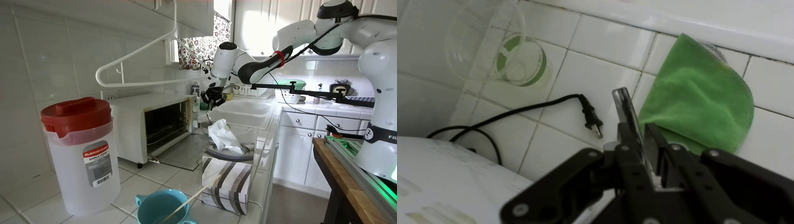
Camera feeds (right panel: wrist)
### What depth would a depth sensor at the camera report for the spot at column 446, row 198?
7.0 in

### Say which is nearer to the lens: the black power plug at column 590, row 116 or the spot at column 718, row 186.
the spot at column 718, row 186

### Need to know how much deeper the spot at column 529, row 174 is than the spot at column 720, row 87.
2.2 in

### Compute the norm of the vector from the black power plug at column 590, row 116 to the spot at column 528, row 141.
4.0 in

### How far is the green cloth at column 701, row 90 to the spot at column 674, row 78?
1.3 in

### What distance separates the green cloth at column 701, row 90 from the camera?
10.2 in

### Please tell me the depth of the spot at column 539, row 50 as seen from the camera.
11.1 in

